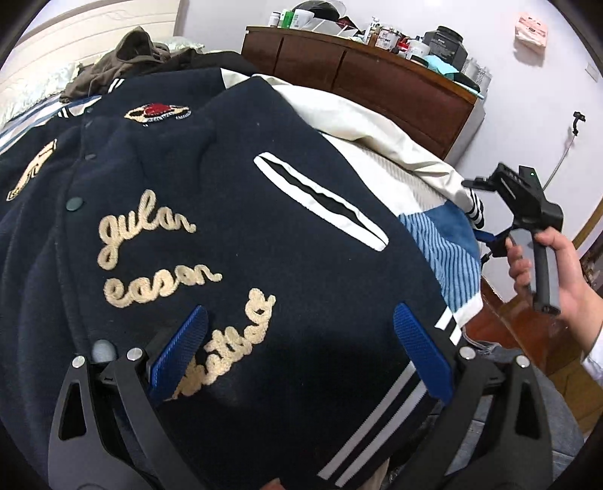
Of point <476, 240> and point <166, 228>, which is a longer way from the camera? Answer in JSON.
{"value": "point <476, 240>"}
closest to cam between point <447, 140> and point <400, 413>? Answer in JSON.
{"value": "point <400, 413>"}
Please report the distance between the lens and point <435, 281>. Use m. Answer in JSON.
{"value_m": 0.168}
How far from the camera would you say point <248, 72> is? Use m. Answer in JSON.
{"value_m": 0.546}
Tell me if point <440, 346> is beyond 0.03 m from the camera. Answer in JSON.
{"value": true}
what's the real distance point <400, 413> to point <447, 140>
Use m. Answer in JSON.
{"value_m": 0.730}
